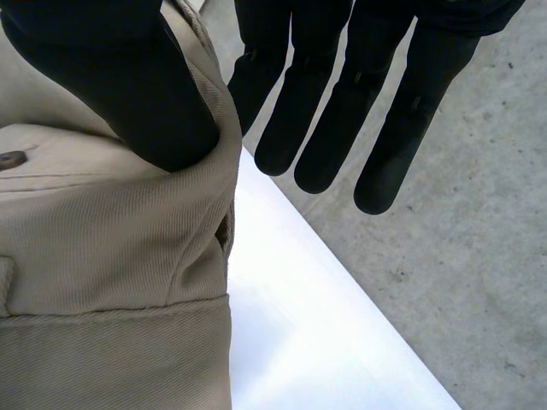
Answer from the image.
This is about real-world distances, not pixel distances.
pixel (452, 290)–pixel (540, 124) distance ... 290 mm
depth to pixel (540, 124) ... 491 mm
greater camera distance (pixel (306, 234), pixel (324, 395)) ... pixel (306, 234)
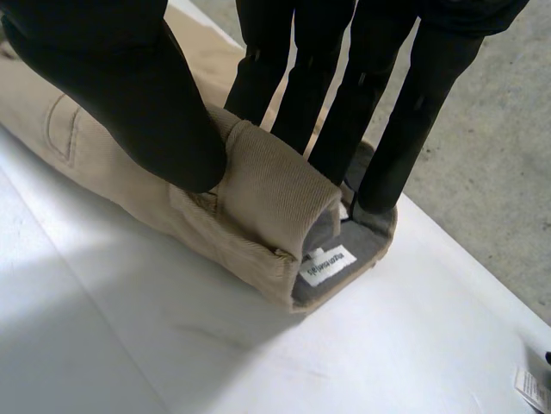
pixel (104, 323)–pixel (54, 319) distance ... 23 mm
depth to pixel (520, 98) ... 491 mm
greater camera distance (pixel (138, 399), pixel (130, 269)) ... pixel (130, 269)
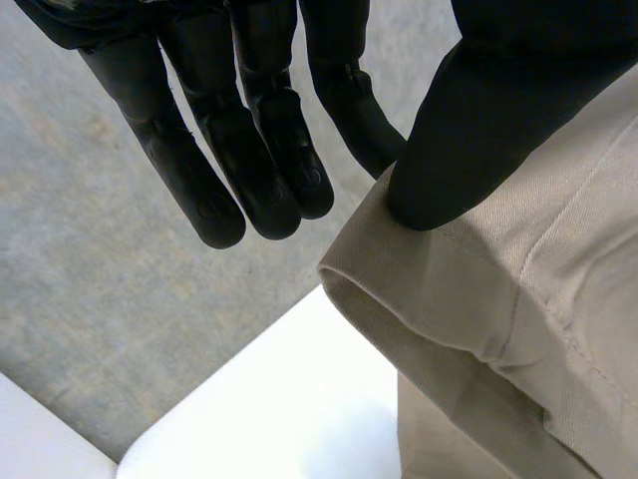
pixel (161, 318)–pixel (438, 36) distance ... 704 mm
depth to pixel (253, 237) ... 666 mm
